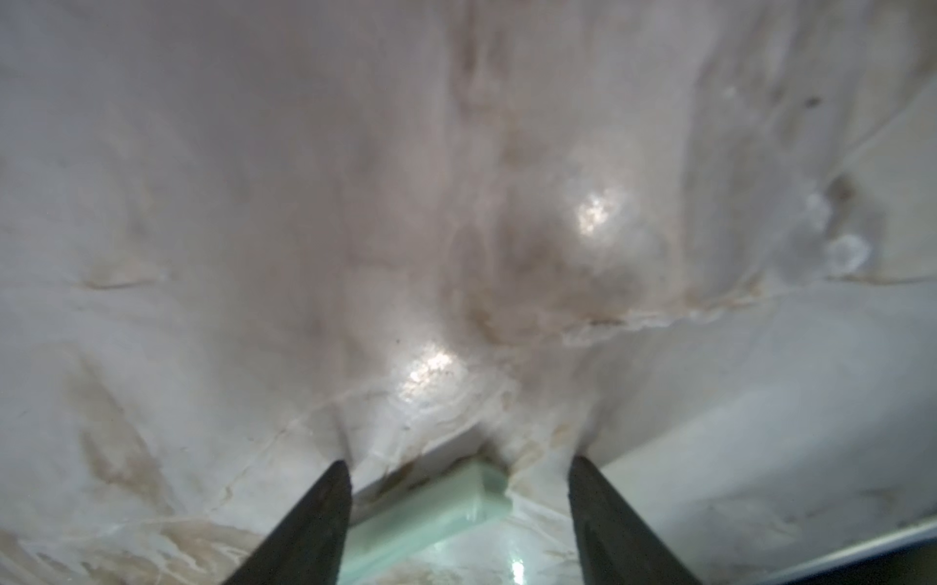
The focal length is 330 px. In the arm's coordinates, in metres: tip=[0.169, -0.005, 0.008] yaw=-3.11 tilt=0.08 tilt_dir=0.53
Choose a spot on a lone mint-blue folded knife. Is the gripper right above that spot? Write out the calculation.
Lone mint-blue folded knife: pixel (430, 516)
Going straight down, the gripper lands at: (463, 478)
Gap right in the picture ≈ -0.009 m
Gap up in the picture ≈ -0.010 m
Picture right, in the arm's axes = (cos(yaw), sin(yaw)) = (cos(-3.11), sin(-3.11)) = (-1.000, -0.032)
Picture up, in the arm's axes = (-sin(yaw), cos(yaw)) = (0.032, -1.000)
Move = gap right × picture right + gap up × picture up = -0.009 × (-1.000, -0.032) + (-0.010) × (0.032, -1.000) = (0.009, 0.010) m
New position = tip + move = (0.169, -0.005) + (0.009, 0.010) = (0.178, 0.005) m
Distance to move = √(0.009² + 0.010²) = 0.013 m
Lined up (within 0.02 m)? 0.013 < 0.02, so yes
